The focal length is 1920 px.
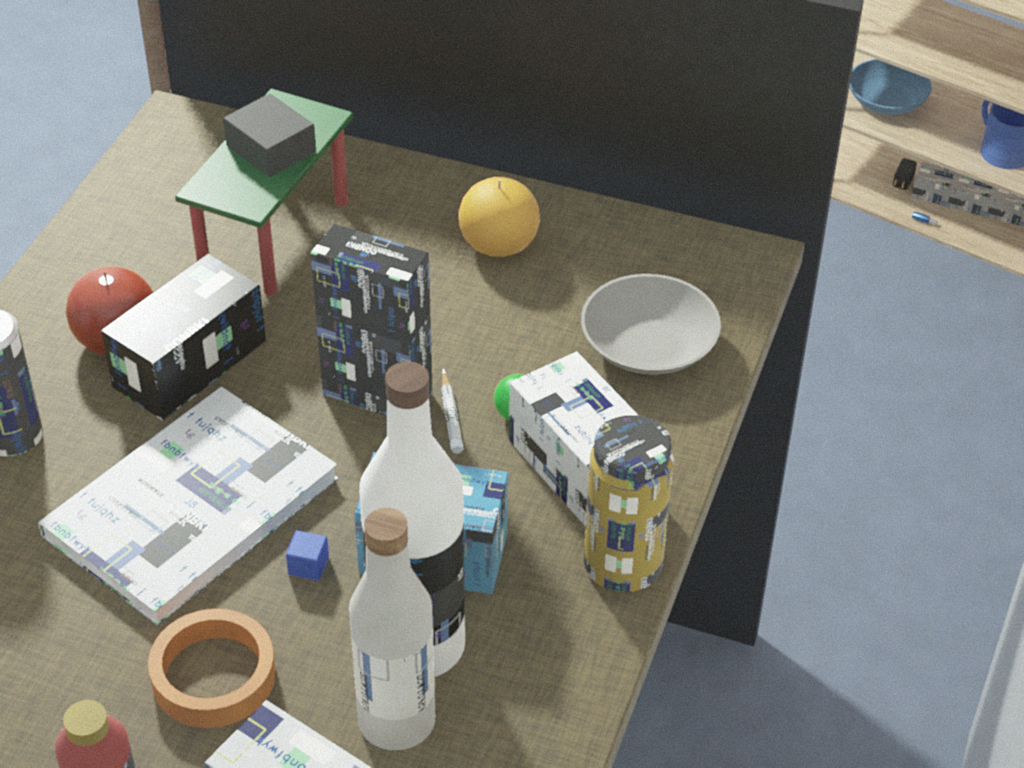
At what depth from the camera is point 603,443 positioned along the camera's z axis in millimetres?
1486

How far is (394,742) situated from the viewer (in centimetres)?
145.9

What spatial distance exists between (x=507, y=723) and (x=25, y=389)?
0.507 metres

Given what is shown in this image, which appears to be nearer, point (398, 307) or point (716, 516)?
point (398, 307)

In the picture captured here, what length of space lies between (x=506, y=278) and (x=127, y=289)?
1.186 feet

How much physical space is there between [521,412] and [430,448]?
28.8 cm

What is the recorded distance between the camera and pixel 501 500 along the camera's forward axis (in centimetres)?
154.4

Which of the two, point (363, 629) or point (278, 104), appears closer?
point (363, 629)

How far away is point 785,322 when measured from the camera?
203.2 cm

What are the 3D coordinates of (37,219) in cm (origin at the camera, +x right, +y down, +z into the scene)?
(-73.9, -25.6, 298.7)

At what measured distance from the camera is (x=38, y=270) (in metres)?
1.844

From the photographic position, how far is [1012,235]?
2.975 metres

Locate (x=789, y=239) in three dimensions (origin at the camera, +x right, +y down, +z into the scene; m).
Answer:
(0.273, -0.142, 1.888)

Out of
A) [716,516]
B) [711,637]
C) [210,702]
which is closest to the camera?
[210,702]

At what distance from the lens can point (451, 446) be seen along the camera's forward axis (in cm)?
167.9

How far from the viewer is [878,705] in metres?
2.363

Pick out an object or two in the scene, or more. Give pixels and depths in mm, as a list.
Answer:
- box (369,313): 1629 mm
- bowl (650,323): 1796 mm

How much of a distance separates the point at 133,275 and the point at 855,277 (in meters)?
1.460
